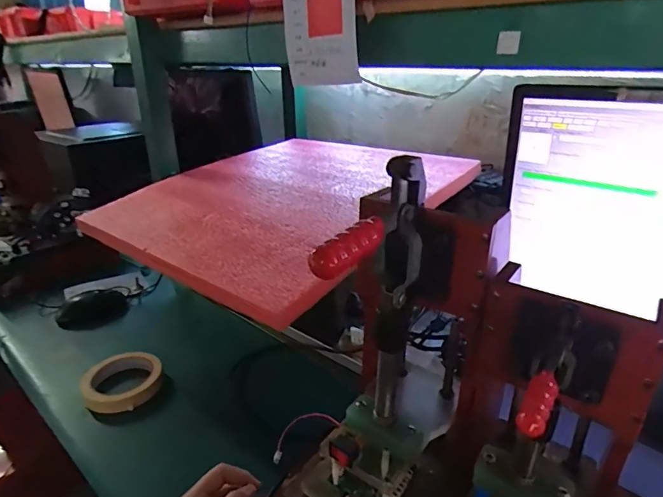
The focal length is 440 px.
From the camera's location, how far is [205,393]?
607 millimetres

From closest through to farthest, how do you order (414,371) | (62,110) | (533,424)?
1. (533,424)
2. (414,371)
3. (62,110)

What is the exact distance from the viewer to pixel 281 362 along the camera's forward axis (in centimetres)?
60.4

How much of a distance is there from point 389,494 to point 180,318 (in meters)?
0.529

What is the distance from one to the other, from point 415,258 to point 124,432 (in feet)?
1.511

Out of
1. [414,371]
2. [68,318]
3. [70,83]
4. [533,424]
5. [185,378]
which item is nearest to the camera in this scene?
[533,424]

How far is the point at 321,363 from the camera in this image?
0.598 metres

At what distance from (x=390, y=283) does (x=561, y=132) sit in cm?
35.4

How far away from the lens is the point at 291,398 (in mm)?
586

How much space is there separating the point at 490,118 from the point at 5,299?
3.198 feet

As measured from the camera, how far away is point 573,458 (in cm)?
35.0

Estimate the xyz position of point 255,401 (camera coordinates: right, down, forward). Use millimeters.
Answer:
(-100, 203, 585)

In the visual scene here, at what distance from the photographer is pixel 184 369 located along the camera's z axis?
2.215 ft

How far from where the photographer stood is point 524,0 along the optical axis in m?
0.370

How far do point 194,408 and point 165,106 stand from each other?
519 millimetres

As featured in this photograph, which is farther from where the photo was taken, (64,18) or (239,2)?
(64,18)

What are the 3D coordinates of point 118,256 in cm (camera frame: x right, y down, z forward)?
(-45.2, 1.7, 93.7)

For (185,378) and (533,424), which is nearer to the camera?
(533,424)

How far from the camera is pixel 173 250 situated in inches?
21.61

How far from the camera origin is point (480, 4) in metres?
0.393

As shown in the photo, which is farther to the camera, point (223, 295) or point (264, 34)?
point (264, 34)

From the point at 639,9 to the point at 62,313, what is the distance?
0.836m

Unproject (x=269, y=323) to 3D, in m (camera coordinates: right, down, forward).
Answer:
(-0.060, 0.073, 0.429)
